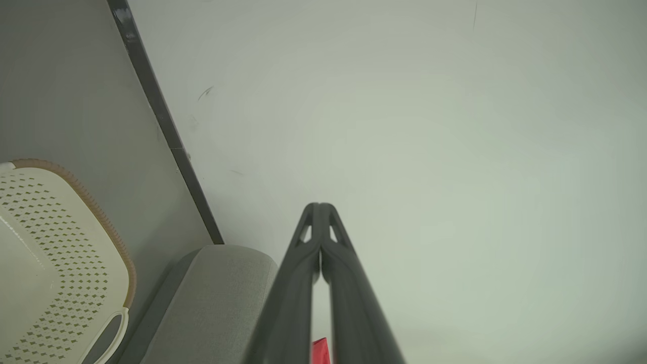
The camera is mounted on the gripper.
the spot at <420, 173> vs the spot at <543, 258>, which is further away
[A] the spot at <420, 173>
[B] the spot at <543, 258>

B

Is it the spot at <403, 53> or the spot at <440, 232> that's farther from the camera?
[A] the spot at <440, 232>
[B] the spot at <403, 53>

A

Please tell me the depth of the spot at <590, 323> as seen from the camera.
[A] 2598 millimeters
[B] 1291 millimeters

B

